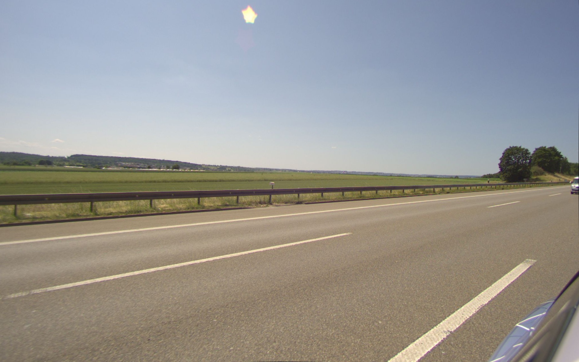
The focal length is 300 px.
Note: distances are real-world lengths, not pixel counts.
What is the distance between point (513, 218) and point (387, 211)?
14.8 ft

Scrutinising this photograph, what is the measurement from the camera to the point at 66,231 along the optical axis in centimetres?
798

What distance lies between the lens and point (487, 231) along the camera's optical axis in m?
8.48

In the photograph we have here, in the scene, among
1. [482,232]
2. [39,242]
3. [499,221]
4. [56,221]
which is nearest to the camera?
[39,242]

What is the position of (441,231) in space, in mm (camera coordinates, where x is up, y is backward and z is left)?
(-1456, -8330, -4347)

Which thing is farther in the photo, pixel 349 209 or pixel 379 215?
pixel 349 209

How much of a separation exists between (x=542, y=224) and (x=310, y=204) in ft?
31.6

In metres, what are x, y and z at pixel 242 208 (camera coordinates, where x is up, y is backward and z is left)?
(-1.34, -13.60, 1.95)

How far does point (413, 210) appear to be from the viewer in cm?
1360

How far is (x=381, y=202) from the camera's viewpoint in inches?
703

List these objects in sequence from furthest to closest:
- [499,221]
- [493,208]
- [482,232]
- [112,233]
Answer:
[493,208] → [499,221] → [482,232] → [112,233]

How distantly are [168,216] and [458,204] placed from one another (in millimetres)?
15366

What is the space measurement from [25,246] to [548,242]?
38.3 ft

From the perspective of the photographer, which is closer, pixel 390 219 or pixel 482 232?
pixel 482 232

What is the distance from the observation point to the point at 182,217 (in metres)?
10.7

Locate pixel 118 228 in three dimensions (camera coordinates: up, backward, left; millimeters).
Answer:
(-1384, -8504, 4759)

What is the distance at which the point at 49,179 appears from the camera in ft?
177

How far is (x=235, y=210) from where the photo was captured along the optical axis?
13.0 m

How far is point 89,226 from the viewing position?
8.65 m

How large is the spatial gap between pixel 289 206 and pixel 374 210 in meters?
4.15

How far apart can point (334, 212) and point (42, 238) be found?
377 inches

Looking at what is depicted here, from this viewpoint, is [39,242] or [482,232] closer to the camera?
[39,242]

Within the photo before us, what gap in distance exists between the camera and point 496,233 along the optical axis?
8084 mm
